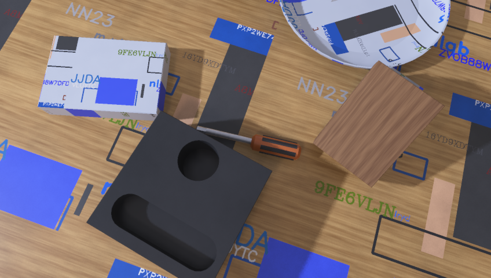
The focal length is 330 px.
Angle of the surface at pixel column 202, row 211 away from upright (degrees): 90
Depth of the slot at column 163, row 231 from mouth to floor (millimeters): 15
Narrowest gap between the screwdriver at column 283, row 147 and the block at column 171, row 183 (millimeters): 6
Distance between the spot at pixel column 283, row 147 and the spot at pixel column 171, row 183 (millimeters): 113
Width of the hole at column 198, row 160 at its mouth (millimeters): 36
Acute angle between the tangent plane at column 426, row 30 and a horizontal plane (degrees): 22
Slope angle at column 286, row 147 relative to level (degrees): 8
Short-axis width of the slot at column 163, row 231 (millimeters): 29
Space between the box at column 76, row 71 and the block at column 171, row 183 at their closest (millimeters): 11
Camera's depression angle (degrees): 75
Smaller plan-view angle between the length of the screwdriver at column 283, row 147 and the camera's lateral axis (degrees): 13
